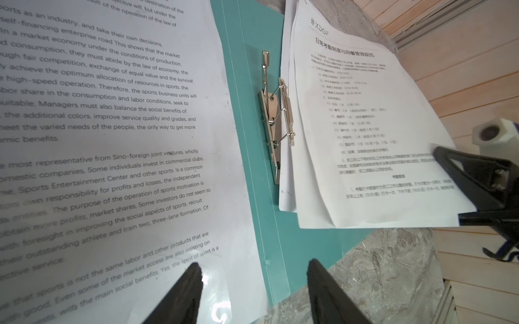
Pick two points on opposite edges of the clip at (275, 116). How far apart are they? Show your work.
True size ≈ 3.0 cm
Opposite edges: (263, 118), (292, 114)
Size in pixels = √((292 − 263)² + (118 − 114)²) = 29 px
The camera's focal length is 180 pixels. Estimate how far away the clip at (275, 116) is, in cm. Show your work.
Distance from the camera = focal length × true size ÷ size in pixels = 180 × 3.0 ÷ 29 = 18.6 cm
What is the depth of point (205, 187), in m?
0.151
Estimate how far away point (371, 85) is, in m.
0.290
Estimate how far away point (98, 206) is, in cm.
11.1
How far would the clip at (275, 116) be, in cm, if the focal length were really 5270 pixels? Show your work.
Distance from the camera = focal length × true size ÷ size in pixels = 5270 × 3.0 ÷ 29 = 545.2 cm
